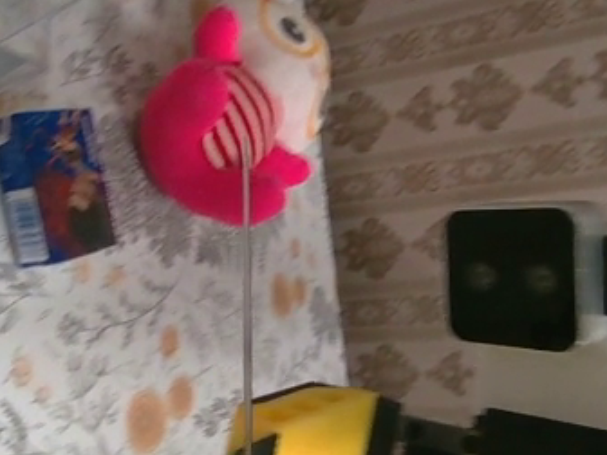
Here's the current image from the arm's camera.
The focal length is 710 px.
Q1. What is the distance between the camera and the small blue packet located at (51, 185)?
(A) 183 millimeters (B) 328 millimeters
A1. (B)

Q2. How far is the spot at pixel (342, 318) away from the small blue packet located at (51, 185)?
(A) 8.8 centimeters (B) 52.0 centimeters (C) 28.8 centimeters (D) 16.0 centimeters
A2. (B)

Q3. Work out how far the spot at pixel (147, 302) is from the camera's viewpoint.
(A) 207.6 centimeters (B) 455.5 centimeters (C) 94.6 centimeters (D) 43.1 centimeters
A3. (D)

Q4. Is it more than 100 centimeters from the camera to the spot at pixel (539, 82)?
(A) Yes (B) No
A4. (B)

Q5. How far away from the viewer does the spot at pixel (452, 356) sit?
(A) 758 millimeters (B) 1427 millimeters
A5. (A)

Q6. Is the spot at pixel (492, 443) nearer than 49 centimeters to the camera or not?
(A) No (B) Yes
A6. (B)

